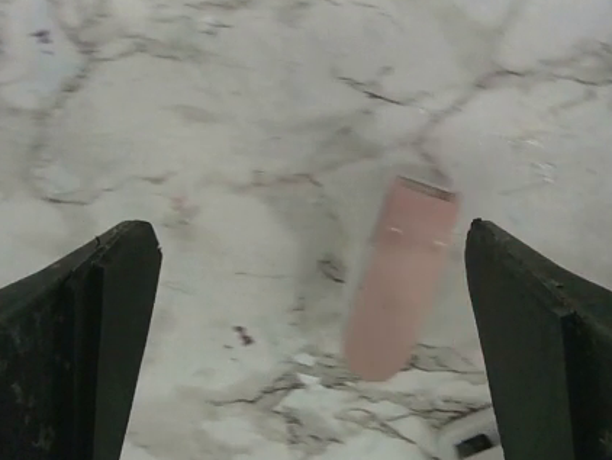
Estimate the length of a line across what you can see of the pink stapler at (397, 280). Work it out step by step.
Physical span ~ 2.5 cm
Edges: (362, 266), (434, 295)
Apparent span = sqrt((434 - 362)**2 + (295 - 266)**2) = 78 px
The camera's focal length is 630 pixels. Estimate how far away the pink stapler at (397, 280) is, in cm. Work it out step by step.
Distance from the camera = focal length * physical span / apparent span = 630 * 2.5 / 78 = 20.2 cm
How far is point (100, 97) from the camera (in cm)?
23.3
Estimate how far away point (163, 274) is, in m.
0.249
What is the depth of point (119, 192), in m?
0.241
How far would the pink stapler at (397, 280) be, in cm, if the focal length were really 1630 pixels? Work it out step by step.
Distance from the camera = focal length * physical span / apparent span = 1630 * 2.5 / 78 = 52.2 cm
